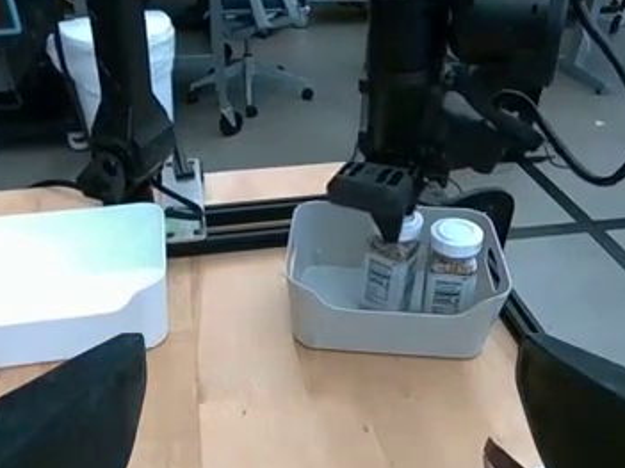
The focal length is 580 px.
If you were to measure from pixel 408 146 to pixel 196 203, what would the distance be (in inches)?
12.97

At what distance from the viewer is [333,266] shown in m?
0.621

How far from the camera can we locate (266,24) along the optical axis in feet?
9.725

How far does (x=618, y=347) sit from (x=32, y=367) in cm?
168.7

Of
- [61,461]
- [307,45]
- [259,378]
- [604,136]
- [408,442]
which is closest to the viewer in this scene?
[61,461]

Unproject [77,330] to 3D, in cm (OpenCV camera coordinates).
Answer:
(-20.7, 8.5, 49.0)

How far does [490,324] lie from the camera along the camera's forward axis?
50.7cm

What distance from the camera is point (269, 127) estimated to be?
2880 mm

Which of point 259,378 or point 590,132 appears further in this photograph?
point 590,132

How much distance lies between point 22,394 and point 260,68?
3.377 m

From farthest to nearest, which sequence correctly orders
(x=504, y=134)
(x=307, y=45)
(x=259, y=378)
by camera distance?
(x=307, y=45), (x=259, y=378), (x=504, y=134)

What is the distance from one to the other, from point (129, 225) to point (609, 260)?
76.37 inches

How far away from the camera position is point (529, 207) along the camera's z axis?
235.8 centimetres

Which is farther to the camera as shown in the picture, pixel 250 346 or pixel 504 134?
pixel 250 346

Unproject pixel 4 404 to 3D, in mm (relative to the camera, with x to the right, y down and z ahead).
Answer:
(-40, 22, 71)

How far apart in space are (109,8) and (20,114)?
2559 mm

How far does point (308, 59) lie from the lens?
12.230 feet

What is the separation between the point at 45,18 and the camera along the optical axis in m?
2.446

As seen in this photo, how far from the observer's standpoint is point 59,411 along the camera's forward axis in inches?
2.76

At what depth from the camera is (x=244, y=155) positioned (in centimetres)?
263.0

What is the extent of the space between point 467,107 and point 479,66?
0.099ft

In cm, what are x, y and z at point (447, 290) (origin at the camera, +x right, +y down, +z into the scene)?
(11.8, 5.1, 51.2)
